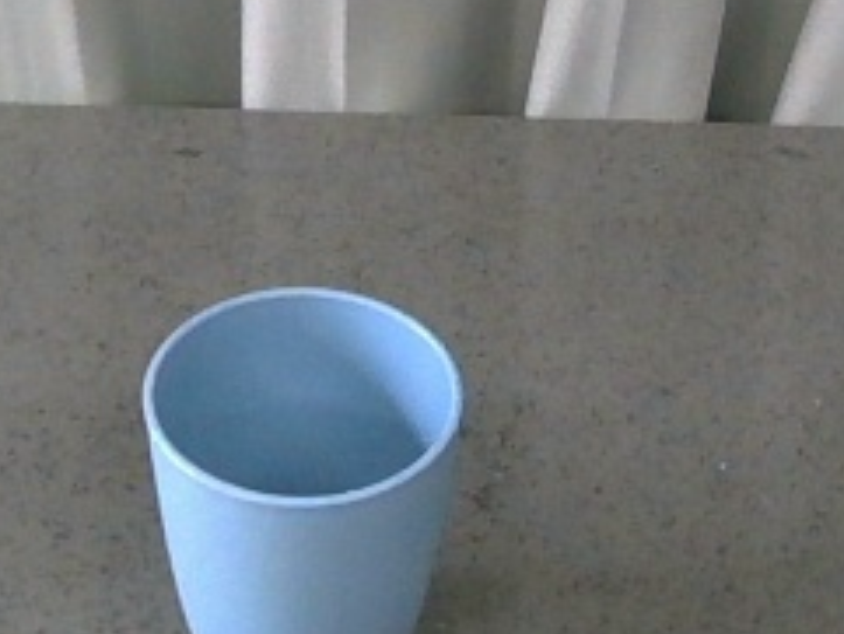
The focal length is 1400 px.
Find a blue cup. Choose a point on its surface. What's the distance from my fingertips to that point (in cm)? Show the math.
Where the fingertips would meet: pixel (495, 463), depth ≈ 10.2 cm
Blue cup: pixel (299, 509), depth ≈ 31.1 cm
Forward = object depth − fingertip depth = 31.1 − 10.2 = 20.9 cm
Right of the fingertips ≈ -2.5 cm
Down from the fingertips ≈ 5.4 cm
Distance = √(forward² + right² + down²) = √(20.9² + (-2.5)² + 5.4²) = 21.7 cm
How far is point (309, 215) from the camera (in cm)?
59.4
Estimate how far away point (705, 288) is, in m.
0.559
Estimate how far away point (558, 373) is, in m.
0.512
